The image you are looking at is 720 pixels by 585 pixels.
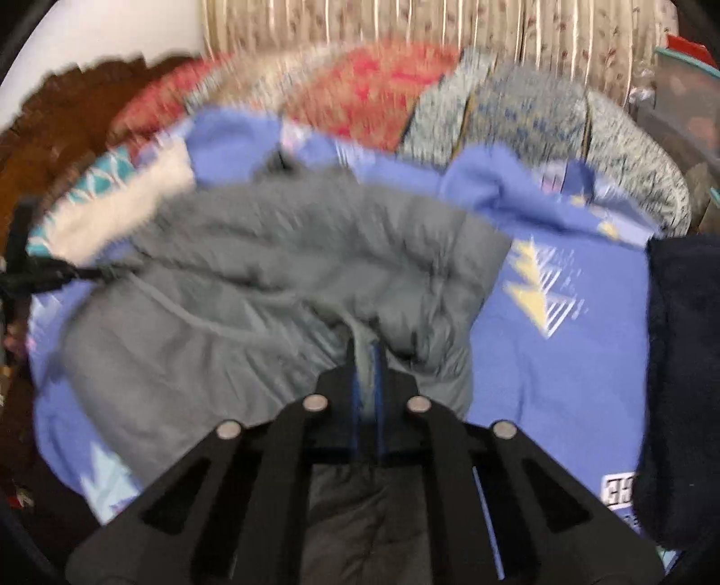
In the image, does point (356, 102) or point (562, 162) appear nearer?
point (562, 162)

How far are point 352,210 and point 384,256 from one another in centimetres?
6.6

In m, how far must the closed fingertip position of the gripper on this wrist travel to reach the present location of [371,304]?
0.097

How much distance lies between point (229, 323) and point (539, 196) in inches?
16.34

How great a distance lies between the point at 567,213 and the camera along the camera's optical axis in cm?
32.6

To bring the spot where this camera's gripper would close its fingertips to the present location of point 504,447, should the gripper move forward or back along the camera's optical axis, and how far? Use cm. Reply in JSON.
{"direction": "back", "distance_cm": 7.4}

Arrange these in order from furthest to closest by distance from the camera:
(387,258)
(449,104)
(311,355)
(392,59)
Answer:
1. (392,59)
2. (449,104)
3. (387,258)
4. (311,355)

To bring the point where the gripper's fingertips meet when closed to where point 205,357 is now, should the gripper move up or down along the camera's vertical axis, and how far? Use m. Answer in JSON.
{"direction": "down", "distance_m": 0.028}

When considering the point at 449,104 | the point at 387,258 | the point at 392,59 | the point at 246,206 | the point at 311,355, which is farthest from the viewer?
the point at 392,59

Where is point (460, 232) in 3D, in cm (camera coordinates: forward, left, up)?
(25.2, -9.2, 5.2)

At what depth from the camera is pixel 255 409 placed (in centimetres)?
18.2

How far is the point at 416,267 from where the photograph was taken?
10.26 inches

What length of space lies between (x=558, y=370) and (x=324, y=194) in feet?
1.021

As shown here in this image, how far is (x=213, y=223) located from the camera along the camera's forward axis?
0.319 m

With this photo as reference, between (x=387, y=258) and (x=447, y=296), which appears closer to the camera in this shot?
(x=447, y=296)

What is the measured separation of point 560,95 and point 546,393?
0.556m

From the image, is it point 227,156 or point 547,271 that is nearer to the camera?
point 547,271

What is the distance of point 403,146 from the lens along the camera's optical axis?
1.370 ft

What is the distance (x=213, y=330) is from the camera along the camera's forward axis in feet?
0.763

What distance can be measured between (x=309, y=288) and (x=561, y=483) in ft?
0.757

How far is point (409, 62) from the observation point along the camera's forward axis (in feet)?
1.538

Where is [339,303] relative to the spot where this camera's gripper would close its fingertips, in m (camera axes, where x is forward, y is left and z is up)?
(0.100, 0.022, 0.023)

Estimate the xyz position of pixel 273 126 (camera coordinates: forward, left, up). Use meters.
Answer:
(0.487, 0.189, 0.333)

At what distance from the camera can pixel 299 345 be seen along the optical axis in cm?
21.6

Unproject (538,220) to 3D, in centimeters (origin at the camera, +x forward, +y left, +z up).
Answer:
(33.3, -24.9, 9.4)

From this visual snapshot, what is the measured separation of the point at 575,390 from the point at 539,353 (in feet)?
0.178

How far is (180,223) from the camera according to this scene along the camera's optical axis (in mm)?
343
